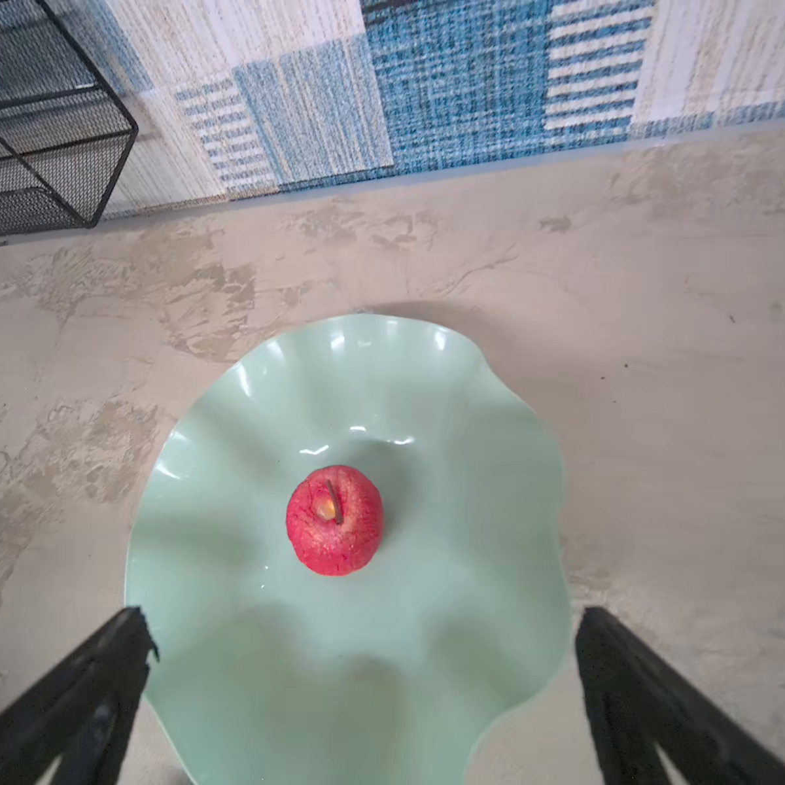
### Should the gripper translate right or left in the image frame to increase separation from the red apple?
Right.

### The fruit bowl @ column 350, row 680 stays where it is. Does the red apple need to move up or down in the image to get there?
Down.

